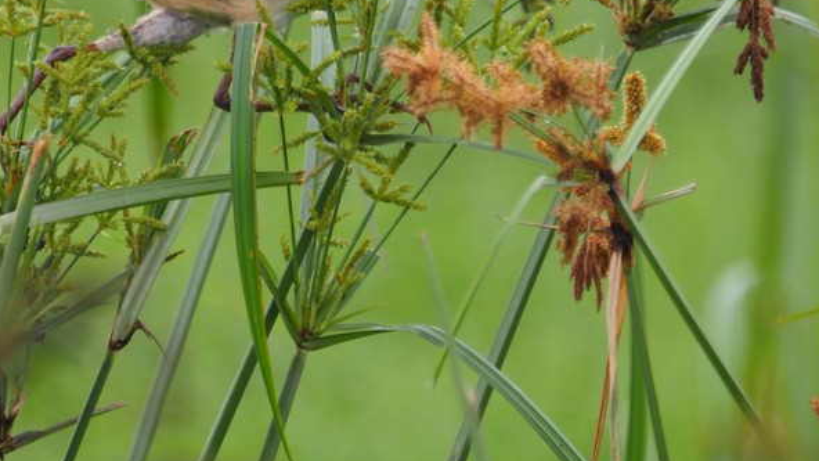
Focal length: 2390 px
Question: Estimate the green leaf at pixel column 248, row 208's real width, not how big it looks in the image. Give it in cm. Leave out the unit.
Answer: 1.0

